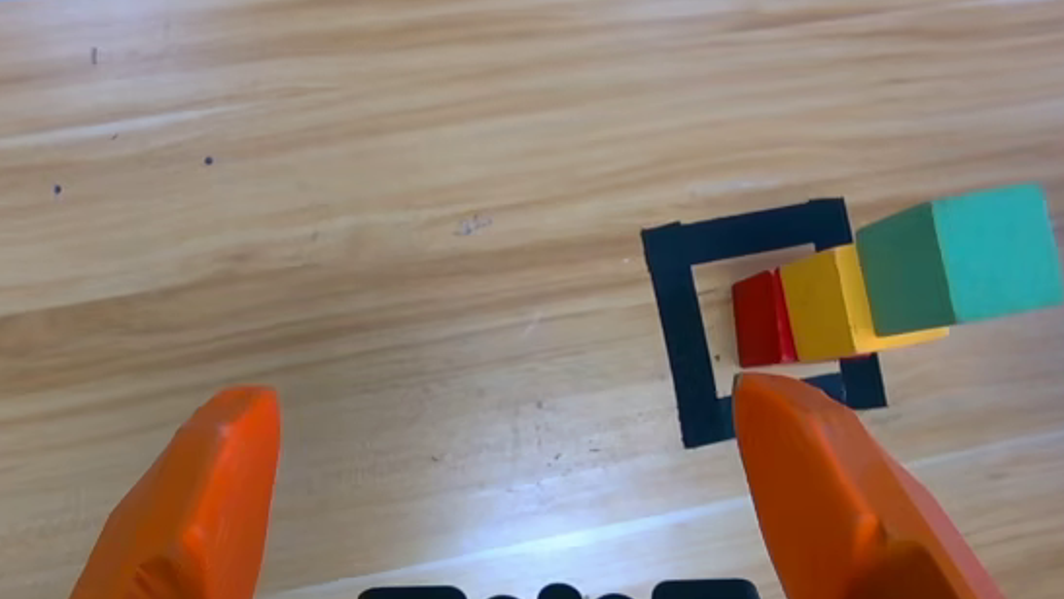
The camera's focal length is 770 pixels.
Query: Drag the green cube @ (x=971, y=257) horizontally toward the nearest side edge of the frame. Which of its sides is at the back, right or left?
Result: Left.
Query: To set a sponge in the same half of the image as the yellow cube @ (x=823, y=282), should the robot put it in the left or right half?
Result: Right.
